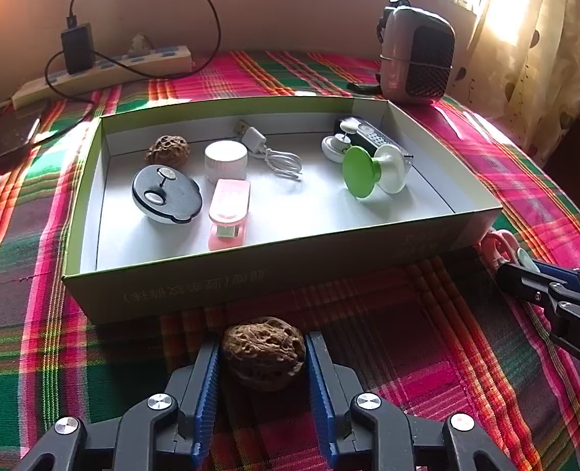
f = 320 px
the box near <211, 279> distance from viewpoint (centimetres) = 12.1
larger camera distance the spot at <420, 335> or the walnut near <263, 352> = spot at <420, 335>
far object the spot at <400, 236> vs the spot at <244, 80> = spot at <244, 80>
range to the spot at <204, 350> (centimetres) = 10.0
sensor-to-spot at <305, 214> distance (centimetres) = 18.6
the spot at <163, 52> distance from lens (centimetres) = 35.6
